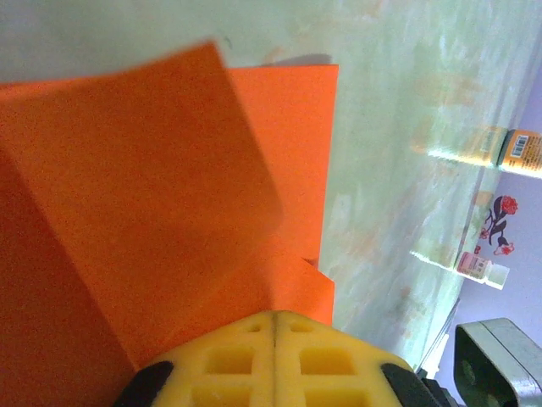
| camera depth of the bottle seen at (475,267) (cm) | 38.2 |
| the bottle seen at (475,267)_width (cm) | 2.7 |
